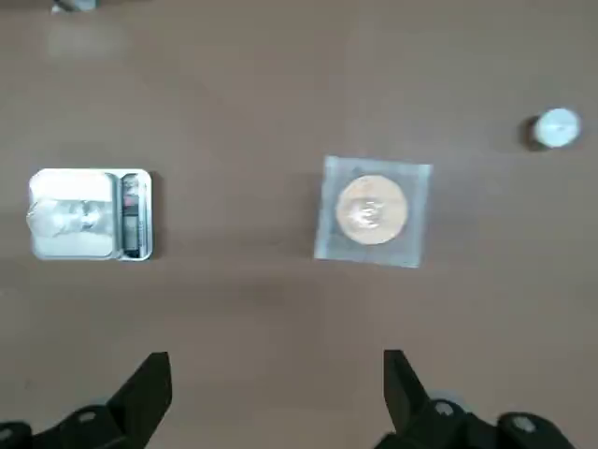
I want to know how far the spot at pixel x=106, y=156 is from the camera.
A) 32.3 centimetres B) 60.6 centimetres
B

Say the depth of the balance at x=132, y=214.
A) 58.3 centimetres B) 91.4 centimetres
A

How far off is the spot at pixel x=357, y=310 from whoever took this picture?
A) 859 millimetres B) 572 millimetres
B

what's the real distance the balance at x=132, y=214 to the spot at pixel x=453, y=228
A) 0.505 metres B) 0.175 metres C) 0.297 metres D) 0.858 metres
A

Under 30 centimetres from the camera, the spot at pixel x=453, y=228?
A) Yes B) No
B

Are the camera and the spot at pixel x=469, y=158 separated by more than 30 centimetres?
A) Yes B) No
A

